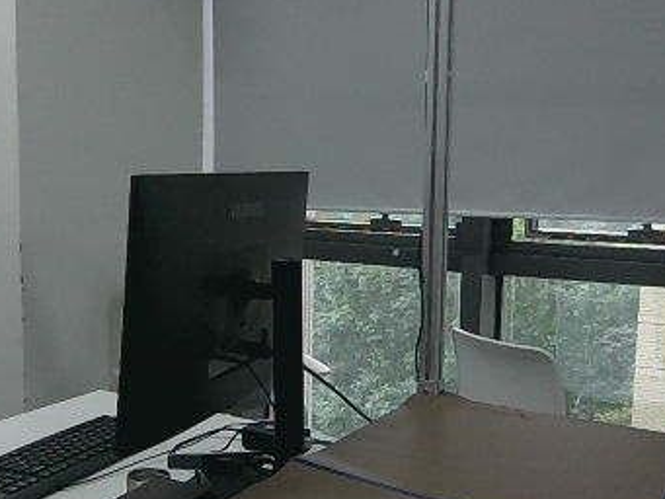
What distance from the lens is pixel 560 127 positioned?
2.496 metres

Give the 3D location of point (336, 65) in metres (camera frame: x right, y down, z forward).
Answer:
(0.011, -0.561, 2.778)

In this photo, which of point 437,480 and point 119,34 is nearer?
point 437,480

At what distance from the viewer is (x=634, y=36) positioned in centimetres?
239.7

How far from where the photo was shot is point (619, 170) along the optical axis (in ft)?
8.018

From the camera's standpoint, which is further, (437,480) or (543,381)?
(543,381)

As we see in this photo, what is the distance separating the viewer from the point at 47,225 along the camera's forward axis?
239.1 cm

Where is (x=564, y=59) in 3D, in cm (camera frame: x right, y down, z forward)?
(61.9, -50.8, 247.3)

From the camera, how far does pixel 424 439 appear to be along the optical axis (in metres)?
1.184

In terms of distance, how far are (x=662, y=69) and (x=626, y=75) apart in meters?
0.085

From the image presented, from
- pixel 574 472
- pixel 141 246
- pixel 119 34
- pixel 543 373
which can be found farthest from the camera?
pixel 119 34

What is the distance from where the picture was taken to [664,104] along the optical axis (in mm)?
2383

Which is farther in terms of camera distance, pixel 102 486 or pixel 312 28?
pixel 312 28

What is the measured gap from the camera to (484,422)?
1268mm

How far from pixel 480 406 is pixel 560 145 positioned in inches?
52.26

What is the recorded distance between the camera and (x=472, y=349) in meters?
2.199

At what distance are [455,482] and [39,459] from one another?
0.647 m

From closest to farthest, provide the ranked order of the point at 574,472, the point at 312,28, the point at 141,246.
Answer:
the point at 141,246, the point at 574,472, the point at 312,28

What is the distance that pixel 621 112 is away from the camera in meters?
2.428

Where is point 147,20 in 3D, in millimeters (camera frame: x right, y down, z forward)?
(-553, -683, 2694)

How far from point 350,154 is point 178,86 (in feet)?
1.916

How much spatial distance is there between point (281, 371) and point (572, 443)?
0.389 m

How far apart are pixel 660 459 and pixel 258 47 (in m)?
2.067
